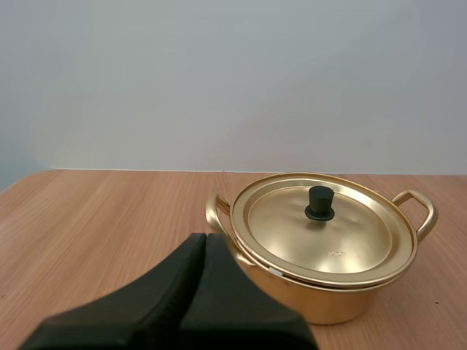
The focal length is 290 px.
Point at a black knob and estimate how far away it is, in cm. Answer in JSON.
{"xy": [319, 211], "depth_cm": 26.3}
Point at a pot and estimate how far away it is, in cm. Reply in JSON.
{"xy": [319, 240], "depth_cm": 24.2}
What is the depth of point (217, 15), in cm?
39.0
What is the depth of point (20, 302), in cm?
26.2
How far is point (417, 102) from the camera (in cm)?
45.3
